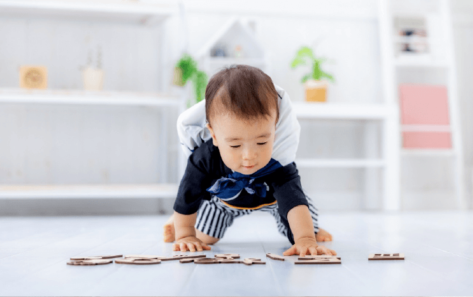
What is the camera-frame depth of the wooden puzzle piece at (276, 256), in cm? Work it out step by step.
Opposite edges: (266, 255), (285, 259)
Real size parallel to the image plane ~ 3.7 cm
Size in the image = sqrt((285 - 266)**2 + (259 - 255)**2) = 19 px
Focal length ~ 460 px
Depth = focal length * real size / size in the image = 460 * 3.7 / 19 = 89.6 cm
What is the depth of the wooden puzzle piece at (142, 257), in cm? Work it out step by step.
Opposite edges: (124, 256), (157, 257)
Real size parallel to the image plane ~ 6.2 cm
Size in the image = sqrt((157 - 124)**2 + (257 - 256)**2) = 33 px
Depth = focal length * real size / size in the image = 460 * 6.2 / 33 = 86.4 cm
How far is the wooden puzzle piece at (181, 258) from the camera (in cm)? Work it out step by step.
Opposite edges: (157, 259), (206, 255)
Real size parallel to the image plane ~ 9.2 cm
Size in the image = sqrt((206 - 157)**2 + (259 - 255)**2) = 49 px
Depth = focal length * real size / size in the image = 460 * 9.2 / 49 = 86.4 cm
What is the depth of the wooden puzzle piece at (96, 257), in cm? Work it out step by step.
Opposite edges: (69, 259), (122, 256)
Real size parallel to the image plane ~ 9.9 cm
Size in the image = sqrt((122 - 69)**2 + (259 - 256)**2) = 53 px
Depth = focal length * real size / size in the image = 460 * 9.9 / 53 = 85.9 cm
